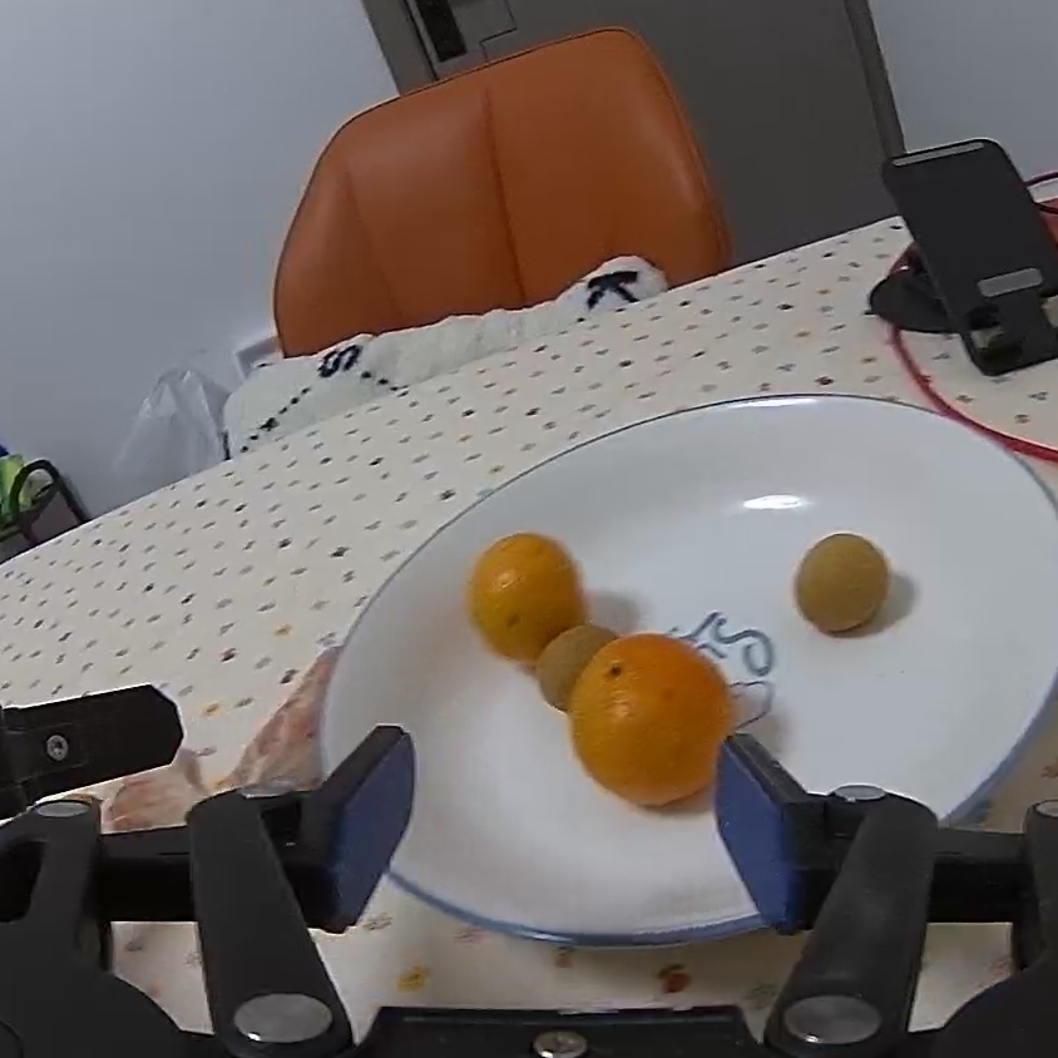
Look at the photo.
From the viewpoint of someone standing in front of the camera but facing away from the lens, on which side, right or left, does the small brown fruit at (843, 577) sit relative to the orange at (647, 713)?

Right.

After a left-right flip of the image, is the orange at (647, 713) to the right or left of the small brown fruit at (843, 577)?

Right.

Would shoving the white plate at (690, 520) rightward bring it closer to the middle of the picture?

No.

